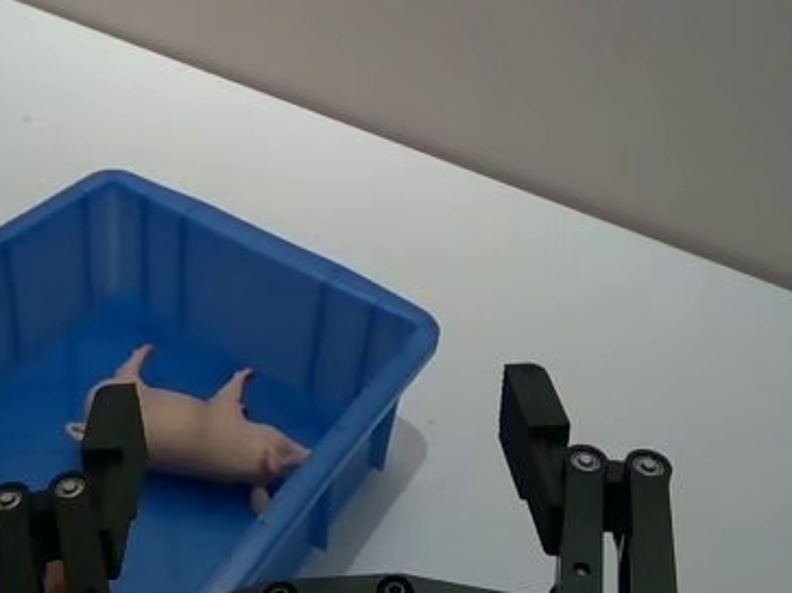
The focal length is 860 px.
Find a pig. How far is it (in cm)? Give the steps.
Position in the image: (197, 439)
Endpoints: (162, 470), (238, 372)
Size in pixels = √((238 − 162)² + (470 − 372)²) = 124 px
True size ≈ 5.0 cm
Depth = focal length × true size ÷ size in pixels = 860 × 5.0 ÷ 124 = 34.7 cm
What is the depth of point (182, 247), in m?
0.393
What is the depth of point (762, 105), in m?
0.475
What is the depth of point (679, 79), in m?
0.493
